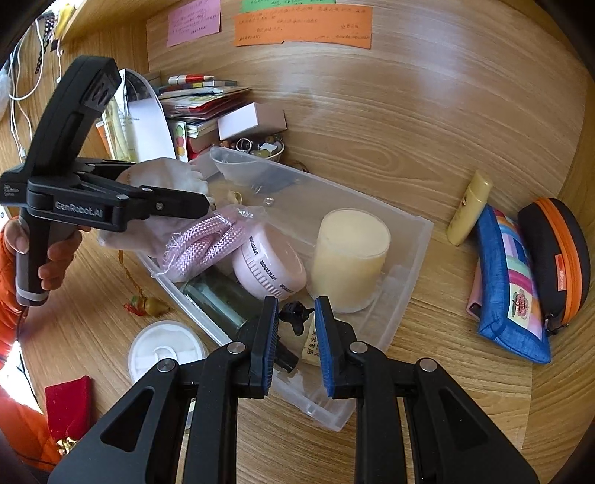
If the pink round jar shifted slightly left in the frame, would the horizontal distance between the pink round jar and the gourd charm shrink?
Answer: yes
If one person said the yellow bottle near (470,209) is left of the pink round jar and another said the pink round jar is left of the yellow bottle near (470,209), which claim would be right, the second claim or the first claim?
Answer: the second claim
If the photo were rotated 90 degrees clockwise, would the cream candle appear above or below the gourd charm?
Answer: below
With y measured downward from the top of the image, whose center has the lower y number, the gourd charm or the yellow bottle near (470,209)?
Answer: the yellow bottle
Does a push to the left in the image carry the yellow bottle near (470,209) away from or toward the cream candle?
Answer: toward
